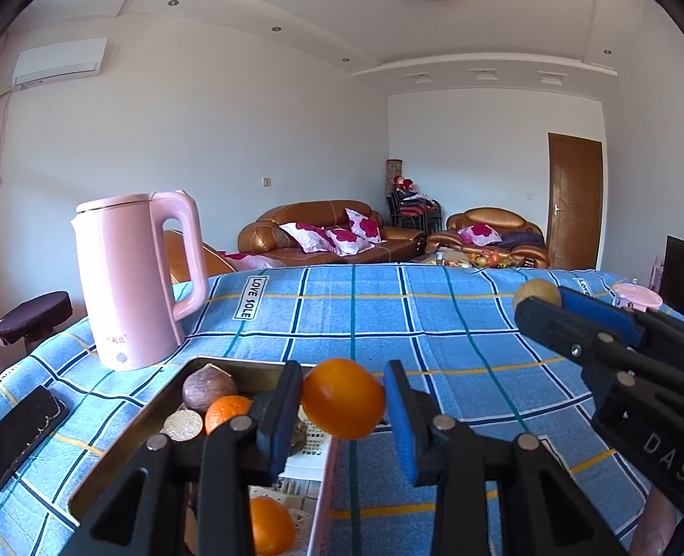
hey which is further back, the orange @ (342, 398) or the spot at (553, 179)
That would be the spot at (553, 179).

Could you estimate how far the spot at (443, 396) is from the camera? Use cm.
It's roughly 24.5 cm from the lens.

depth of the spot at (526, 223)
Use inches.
I'd estimate 124.5 in.

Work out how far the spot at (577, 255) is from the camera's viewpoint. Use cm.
About 306.8 cm from the camera.

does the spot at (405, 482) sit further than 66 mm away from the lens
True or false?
true

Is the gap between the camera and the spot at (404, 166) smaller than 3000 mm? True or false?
false

